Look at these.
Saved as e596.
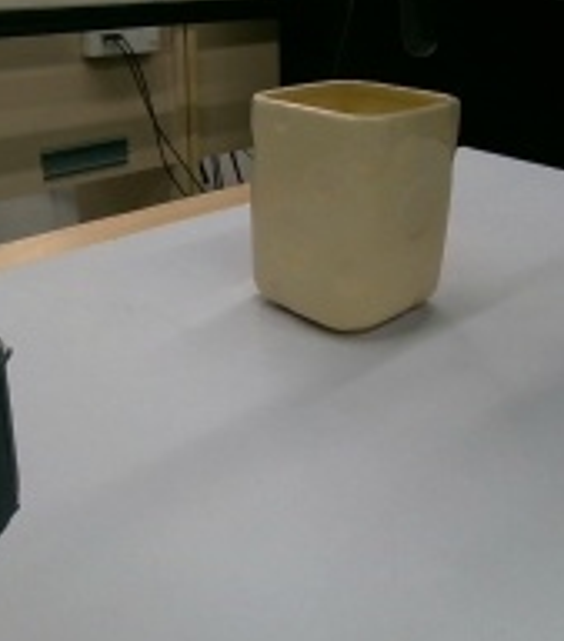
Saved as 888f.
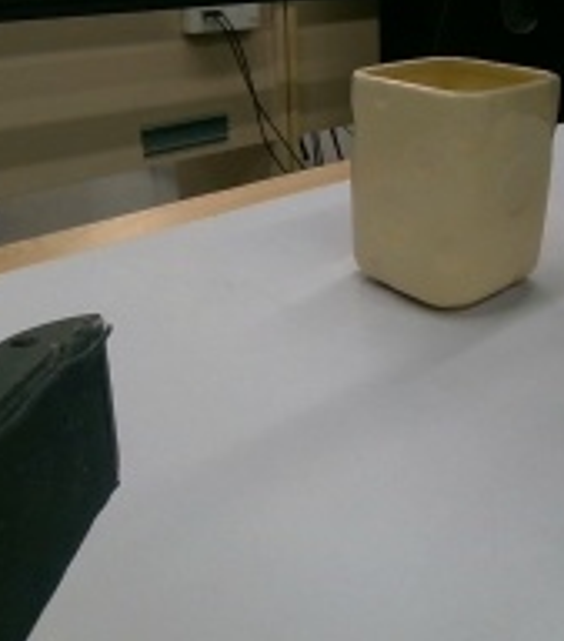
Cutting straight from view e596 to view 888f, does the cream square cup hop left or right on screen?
right
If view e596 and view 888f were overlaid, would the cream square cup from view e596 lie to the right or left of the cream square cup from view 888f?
left
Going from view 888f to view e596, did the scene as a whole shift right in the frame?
no
